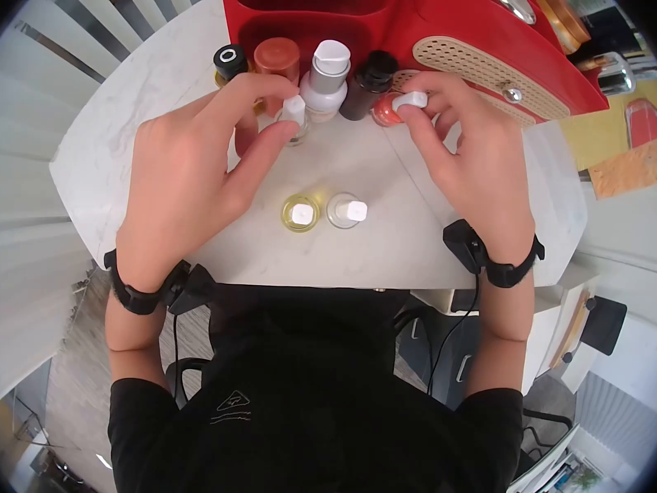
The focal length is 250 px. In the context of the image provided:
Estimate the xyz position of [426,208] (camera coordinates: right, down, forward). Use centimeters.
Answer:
(10.8, -4.2, 26.3)

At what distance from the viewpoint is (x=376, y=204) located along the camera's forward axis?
252mm

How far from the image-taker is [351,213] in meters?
0.172

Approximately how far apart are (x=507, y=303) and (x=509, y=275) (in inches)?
3.15

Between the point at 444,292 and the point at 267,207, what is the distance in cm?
41.3

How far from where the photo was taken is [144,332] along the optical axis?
0.731 ft

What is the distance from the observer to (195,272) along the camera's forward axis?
203mm

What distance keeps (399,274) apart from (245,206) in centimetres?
18.1

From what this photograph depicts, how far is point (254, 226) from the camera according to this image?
238mm

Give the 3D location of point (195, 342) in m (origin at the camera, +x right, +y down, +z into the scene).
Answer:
(-0.602, 0.433, 0.973)

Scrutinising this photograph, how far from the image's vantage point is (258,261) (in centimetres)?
24.5

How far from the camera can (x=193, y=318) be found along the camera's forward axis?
98.6cm

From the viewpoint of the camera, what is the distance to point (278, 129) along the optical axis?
150 millimetres

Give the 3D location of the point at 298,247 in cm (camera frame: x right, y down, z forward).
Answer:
(-3.0, 0.1, 24.7)

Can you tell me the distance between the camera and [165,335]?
3.304 ft
